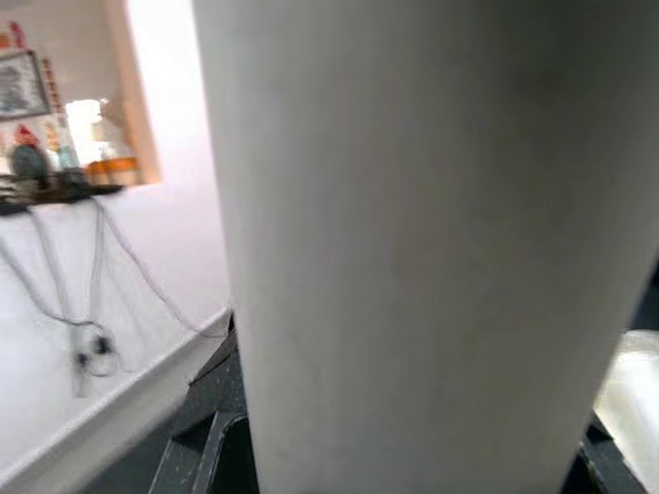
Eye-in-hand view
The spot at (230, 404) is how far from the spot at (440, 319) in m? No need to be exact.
0.04
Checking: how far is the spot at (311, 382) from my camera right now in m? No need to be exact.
0.05
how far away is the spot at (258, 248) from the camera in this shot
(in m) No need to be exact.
0.05
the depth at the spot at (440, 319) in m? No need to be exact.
0.05
